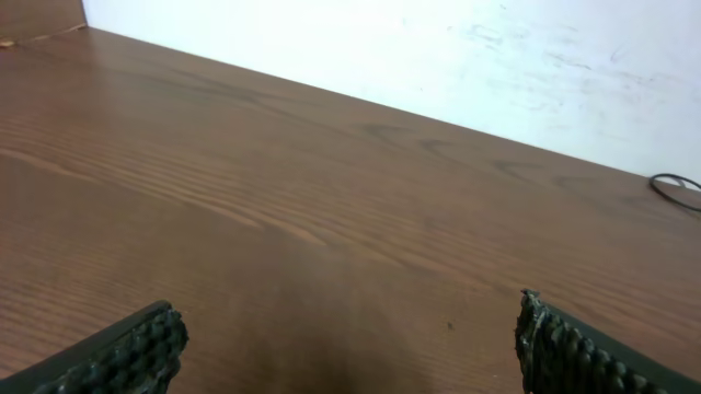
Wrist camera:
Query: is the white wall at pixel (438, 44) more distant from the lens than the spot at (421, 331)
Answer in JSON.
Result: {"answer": true}
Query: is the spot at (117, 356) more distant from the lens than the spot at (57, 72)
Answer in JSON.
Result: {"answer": false}
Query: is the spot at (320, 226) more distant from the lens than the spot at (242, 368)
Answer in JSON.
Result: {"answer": true}
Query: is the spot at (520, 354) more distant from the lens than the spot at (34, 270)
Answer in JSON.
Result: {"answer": false}
